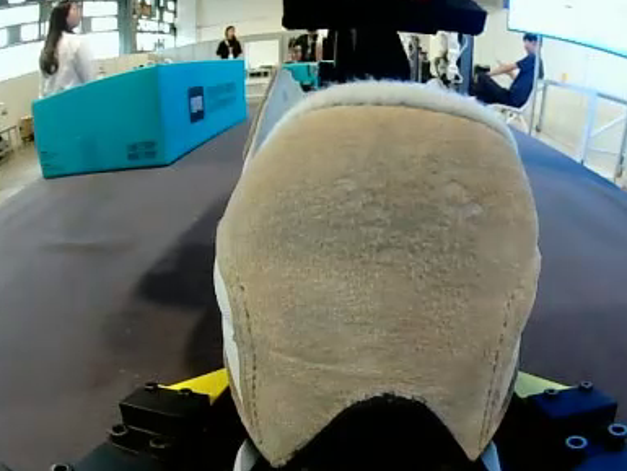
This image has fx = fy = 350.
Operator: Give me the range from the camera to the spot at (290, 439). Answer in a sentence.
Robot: The camera's distance to the spot at (290, 439) comes out to 6.5 cm.
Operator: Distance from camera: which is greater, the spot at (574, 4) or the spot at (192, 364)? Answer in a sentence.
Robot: Of the spot at (574, 4) and the spot at (192, 364), the more distant from the viewpoint is the spot at (574, 4).
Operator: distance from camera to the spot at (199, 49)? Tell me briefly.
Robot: The depth of the spot at (199, 49) is 546.8 cm.
